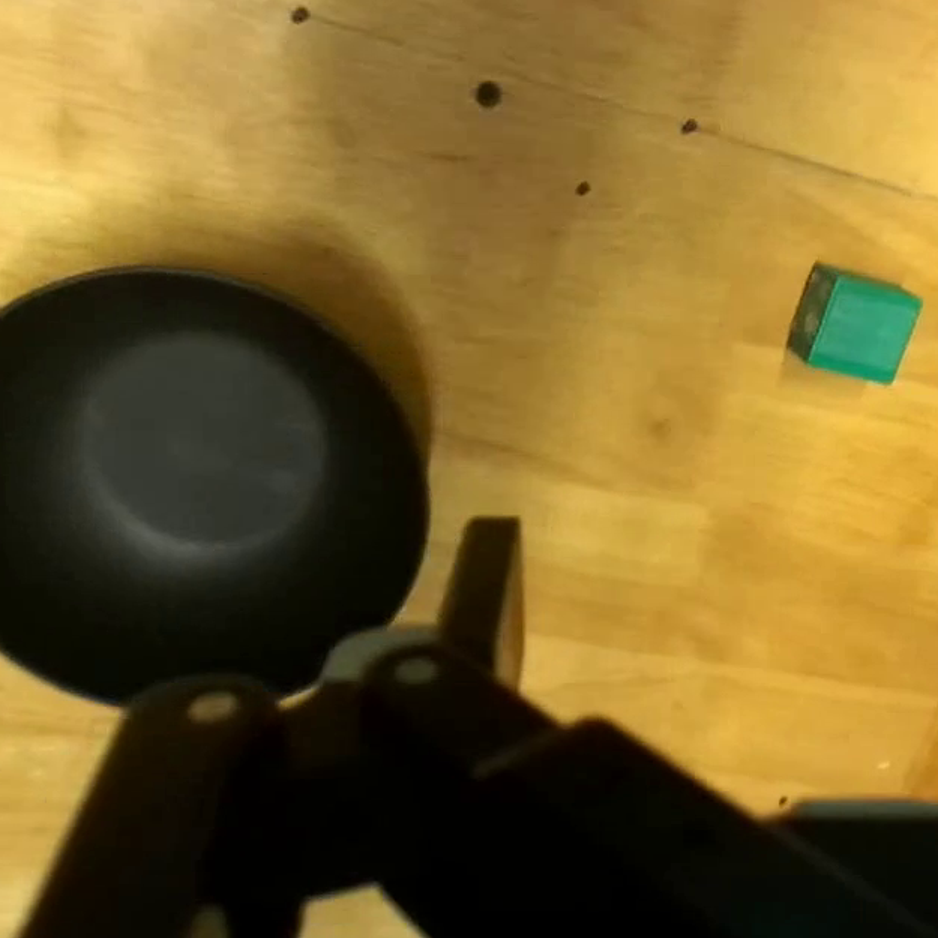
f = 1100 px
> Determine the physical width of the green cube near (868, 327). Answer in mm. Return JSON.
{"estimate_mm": 47}
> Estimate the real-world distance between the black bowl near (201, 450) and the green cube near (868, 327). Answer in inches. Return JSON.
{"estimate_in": 10.5}
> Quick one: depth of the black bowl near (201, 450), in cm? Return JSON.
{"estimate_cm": 43.0}
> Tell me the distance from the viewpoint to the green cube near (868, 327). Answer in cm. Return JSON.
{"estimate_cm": 43.8}
